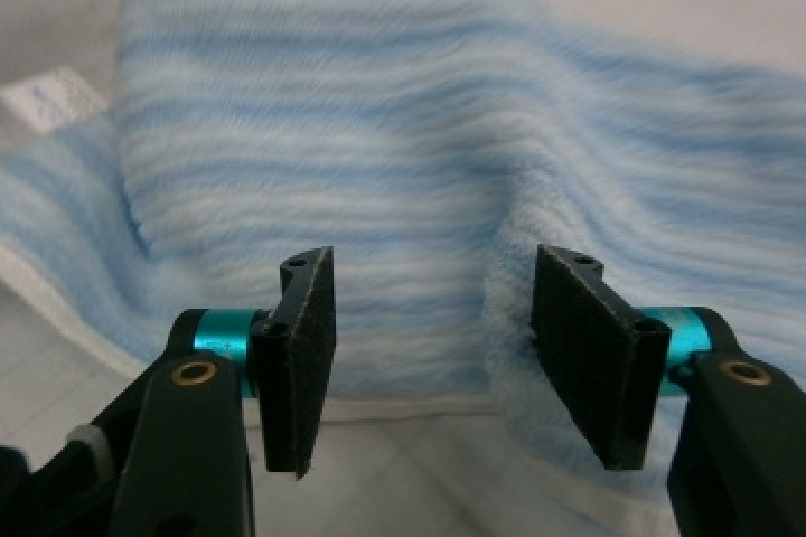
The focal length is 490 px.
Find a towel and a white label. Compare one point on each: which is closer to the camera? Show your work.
Towel: at (442, 133), depth ~ 16.2 cm
White label: at (50, 99), depth ~ 22.1 cm
Depths: 16.2 < 22.1
Answer: towel
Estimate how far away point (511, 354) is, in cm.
10.6
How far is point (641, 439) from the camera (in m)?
0.07
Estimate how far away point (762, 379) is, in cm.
6.5
